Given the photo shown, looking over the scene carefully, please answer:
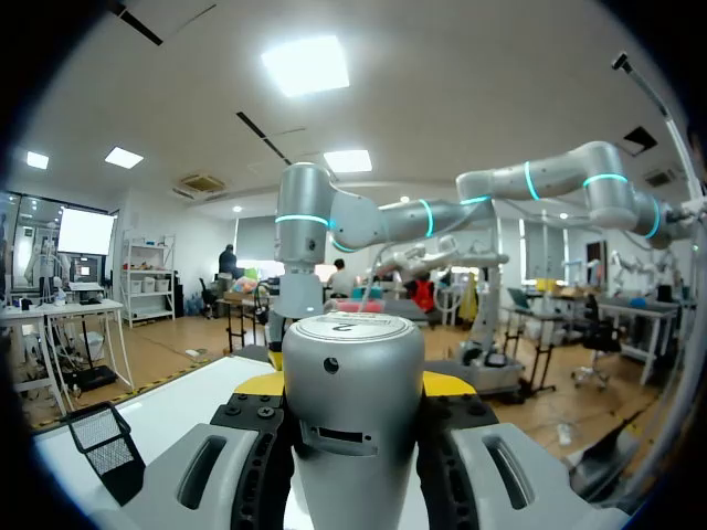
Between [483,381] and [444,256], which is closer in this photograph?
[444,256]

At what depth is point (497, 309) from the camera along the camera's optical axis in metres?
1.904

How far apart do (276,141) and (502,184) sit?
9.255 feet

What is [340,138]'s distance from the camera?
2.512 m

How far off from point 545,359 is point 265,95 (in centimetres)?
416.2

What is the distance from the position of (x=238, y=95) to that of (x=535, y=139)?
3.243 meters

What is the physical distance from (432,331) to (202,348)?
3.732 metres

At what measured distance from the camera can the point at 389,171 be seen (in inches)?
135.80

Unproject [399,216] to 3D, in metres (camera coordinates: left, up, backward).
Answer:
(-0.091, 0.128, -0.516)

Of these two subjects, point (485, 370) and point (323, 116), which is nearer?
point (485, 370)

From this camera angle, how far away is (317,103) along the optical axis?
1.818m

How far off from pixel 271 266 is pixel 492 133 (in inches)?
195.56

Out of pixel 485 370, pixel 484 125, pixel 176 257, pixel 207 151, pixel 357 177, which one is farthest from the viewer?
pixel 176 257

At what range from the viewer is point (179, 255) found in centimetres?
411.1

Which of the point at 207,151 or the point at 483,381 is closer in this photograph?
the point at 483,381

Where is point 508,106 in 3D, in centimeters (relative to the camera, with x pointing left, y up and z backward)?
(-145.1, 161.8, -148.0)

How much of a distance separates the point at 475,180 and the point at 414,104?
1896 mm

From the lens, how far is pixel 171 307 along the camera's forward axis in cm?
367.8

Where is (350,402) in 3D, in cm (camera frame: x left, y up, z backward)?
(0.3, -4.1, -6.6)

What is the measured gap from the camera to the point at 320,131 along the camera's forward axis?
2.354 metres

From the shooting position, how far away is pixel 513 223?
15.001 ft

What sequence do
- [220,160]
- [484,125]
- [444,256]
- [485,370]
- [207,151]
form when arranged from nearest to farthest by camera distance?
[444,256], [485,370], [484,125], [207,151], [220,160]

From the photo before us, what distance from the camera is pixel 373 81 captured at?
1513mm
